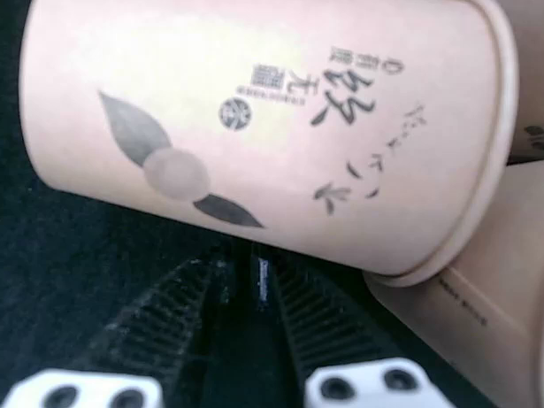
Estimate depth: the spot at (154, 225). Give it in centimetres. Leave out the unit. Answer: 13.6
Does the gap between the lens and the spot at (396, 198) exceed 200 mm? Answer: No.
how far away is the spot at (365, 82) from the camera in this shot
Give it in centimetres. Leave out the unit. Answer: 8.3
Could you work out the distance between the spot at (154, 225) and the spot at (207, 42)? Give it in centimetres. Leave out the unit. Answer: 7.2
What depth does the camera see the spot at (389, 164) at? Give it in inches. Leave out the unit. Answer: 3.4
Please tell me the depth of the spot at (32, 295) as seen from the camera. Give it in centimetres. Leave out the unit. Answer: 12.7
